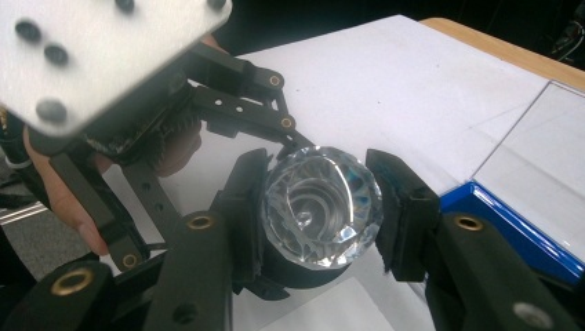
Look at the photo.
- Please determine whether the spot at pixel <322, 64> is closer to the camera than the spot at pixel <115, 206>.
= No
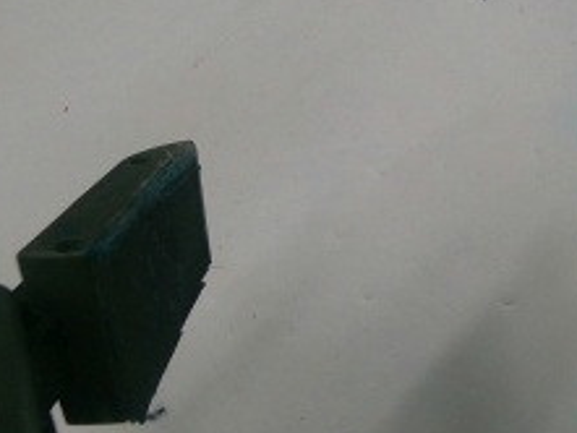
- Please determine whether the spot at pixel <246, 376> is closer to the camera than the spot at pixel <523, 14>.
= Yes
